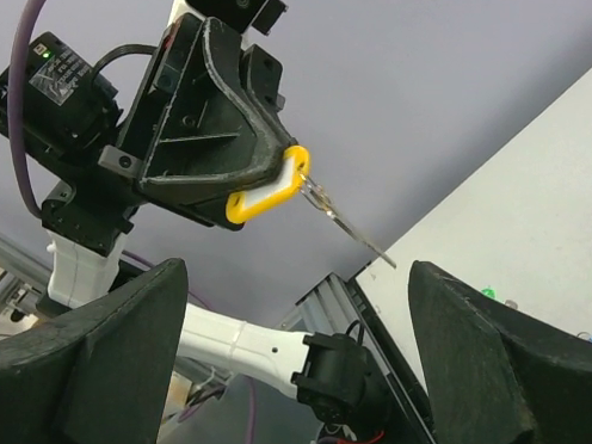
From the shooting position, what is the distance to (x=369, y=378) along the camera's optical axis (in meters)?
0.572

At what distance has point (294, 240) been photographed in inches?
31.74

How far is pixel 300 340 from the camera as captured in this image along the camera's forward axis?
21.46 inches

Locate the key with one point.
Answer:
(345, 220)

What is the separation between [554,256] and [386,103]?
12.97 inches

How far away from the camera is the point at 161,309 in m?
0.125

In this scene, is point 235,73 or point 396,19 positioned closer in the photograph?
point 235,73

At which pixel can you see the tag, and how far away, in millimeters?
(266, 196), 176 millimeters

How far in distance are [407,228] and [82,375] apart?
0.801 m

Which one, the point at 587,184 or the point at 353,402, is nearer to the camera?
the point at 353,402

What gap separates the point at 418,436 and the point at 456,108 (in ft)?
1.644

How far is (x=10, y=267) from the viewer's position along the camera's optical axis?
680 millimetres

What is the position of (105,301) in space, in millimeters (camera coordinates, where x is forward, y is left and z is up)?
(107, 43, -18)

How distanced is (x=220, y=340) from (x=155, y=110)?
1.187 feet

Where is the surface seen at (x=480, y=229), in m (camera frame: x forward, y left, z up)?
(0.683, -0.271, -0.011)

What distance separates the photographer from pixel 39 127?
0.273m

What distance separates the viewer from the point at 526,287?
22.55 inches

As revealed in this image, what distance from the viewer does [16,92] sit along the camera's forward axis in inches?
10.06

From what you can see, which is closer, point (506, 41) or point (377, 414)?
point (377, 414)
